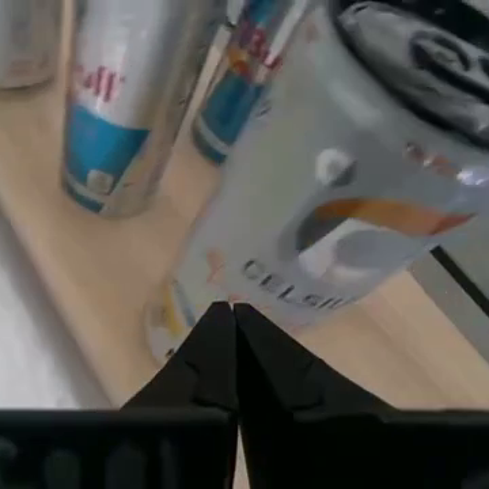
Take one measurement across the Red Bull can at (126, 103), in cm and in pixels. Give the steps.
Real size ≈ 4.7 cm
Opposite edges: (70, 98), (185, 110)
Size in pixels = √((185 - 70)² + (110 - 98)²) = 116 px
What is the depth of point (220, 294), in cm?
15.1
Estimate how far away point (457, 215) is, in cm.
9.9
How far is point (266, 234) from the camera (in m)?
0.124
